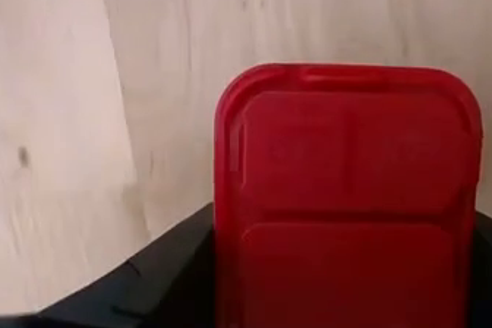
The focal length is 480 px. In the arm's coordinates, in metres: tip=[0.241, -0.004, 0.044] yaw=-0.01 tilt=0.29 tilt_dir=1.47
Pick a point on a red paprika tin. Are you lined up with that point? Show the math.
Red paprika tin: at (343, 230)
Where the gripper would land: (336, 229)
Gap right in the image ≈ -0.002 m
Gap up in the image ≈ 0.006 m
Image right, in the arm's axes = (cos(yaw), sin(yaw)) = (cos(-0.01), sin(-0.01)) = (1.000, -0.010)
Image up, in the arm's axes = (-sin(yaw), cos(yaw)) = (0.010, 1.000)
Move = gap right * image right + gap up * image up = -0.002 * (1.000, -0.010) + 0.006 * (0.010, 1.000) = (-0.002, 0.006) m
Goal = tip + move = (0.241, -0.004) + (-0.002, 0.006) = (0.239, 0.002) m
Length of the move = sqrt((-0.002)^2 + 0.006^2) = 0.006 m
Lined up (within 0.02 m)? 0.006 < 0.02, so yes
